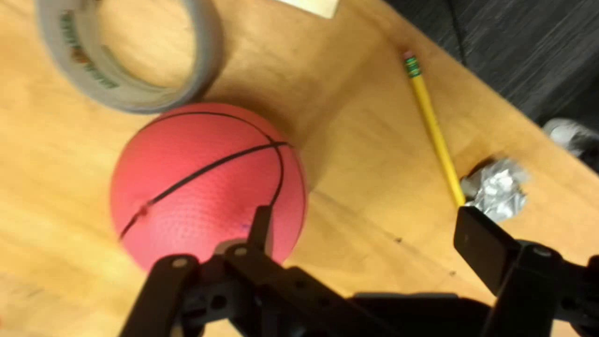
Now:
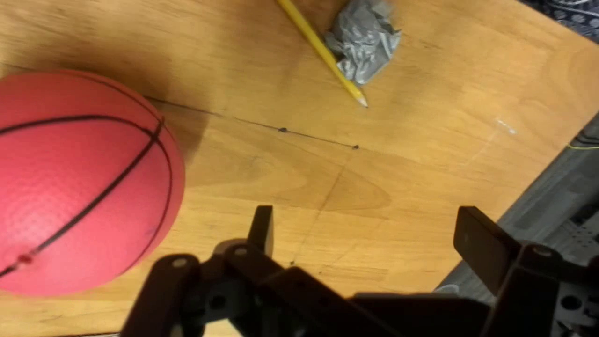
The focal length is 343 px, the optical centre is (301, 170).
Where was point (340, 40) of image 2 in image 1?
[477, 187]
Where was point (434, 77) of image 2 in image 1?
[540, 235]
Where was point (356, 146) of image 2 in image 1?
[454, 272]
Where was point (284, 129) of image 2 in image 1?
[400, 240]
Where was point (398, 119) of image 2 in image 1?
hidden
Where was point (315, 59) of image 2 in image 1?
[446, 194]
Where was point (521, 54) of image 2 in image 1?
out of view
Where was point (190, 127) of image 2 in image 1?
[326, 216]
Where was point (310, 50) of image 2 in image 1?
[445, 187]
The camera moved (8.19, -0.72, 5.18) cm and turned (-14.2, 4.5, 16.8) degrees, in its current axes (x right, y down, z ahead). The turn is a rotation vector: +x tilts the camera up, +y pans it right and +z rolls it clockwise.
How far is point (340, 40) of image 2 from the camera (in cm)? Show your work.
Match in image 1: (477, 187)
Lens distortion: small
With the camera's turn undone = (477, 187) rotated by (14.2, -4.5, -16.8) degrees = (435, 55)
Parallax in x = 435 - 340 = 95 px
Pixels from centre = 435 - 301 = 134 px
Depth = (focal length * move right - pixels from centre * move ahead) / parallax = (343 * 8.19 - 134 * 5.18) / 95 = (2809.17 - 694.12) / 95 = 2115.05 / 95 = 22.3 cm
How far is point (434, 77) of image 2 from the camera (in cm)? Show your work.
Match in image 1: (540, 235)
Lens distortion: small
With the camera's turn undone = (540, 235) rotated by (14.2, -4.5, -16.8) degrees = (500, 84)
Parallax in x = 500 - 434 = 66 px
Pixels from centre = 500 - 301 = 199 px
Depth = (focal length * move right - pixels from centre * move ahead) / parallax = (343 * 8.19 - 199 * 5.18) / 66 = (2809.17 - 1030.82) / 66 = 1778.35 / 66 = 26.9 cm
